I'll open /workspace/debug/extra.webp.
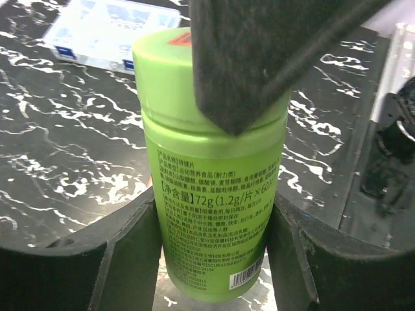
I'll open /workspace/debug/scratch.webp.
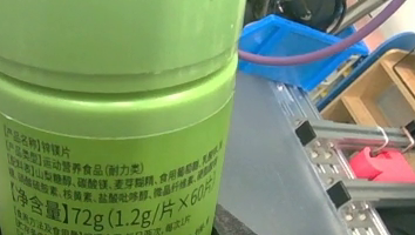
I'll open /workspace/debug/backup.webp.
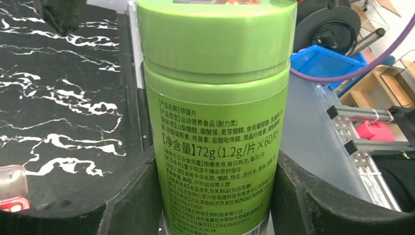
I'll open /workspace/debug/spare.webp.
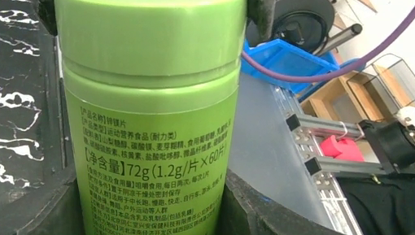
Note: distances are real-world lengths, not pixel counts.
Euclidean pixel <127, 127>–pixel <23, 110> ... 42 cm
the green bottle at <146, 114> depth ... 8 cm
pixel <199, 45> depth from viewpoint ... 8 cm
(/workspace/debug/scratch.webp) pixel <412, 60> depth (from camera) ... 227 cm
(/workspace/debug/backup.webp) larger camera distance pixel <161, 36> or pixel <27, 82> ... pixel <27, 82>
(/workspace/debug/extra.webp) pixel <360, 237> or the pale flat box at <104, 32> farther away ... the pale flat box at <104, 32>
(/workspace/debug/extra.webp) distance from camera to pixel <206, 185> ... 9 cm
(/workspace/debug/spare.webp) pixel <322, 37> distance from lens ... 84 cm
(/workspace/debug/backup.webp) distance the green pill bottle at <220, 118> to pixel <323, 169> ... 62 cm
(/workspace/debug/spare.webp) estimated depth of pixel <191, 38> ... 8 cm
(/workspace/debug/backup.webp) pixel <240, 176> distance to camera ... 10 cm
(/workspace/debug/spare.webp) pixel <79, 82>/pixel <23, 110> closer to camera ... pixel <79, 82>
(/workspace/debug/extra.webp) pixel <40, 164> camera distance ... 42 cm
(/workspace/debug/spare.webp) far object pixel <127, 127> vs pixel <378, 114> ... pixel <378, 114>
